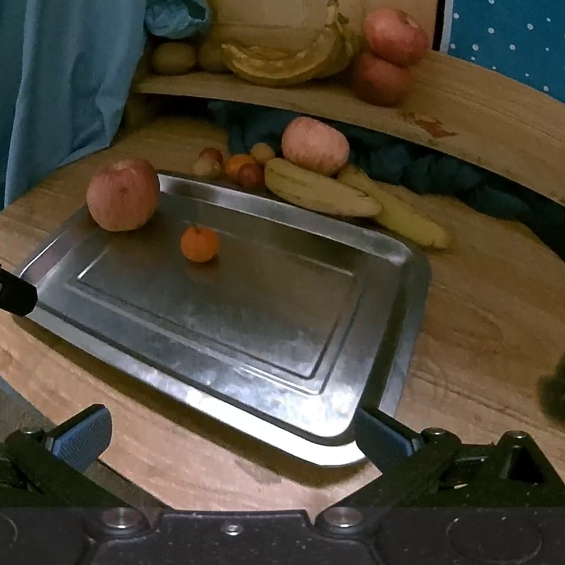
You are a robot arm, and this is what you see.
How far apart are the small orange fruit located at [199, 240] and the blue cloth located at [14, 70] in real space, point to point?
Roughly 30.8 centimetres
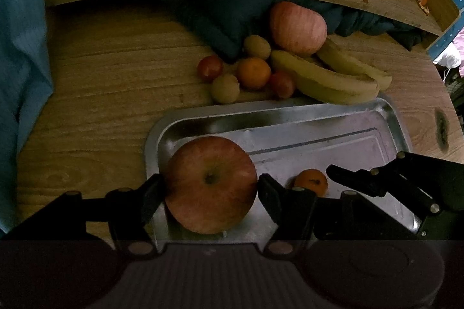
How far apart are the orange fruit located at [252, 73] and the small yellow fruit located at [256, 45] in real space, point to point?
Roughly 3.4 centimetres
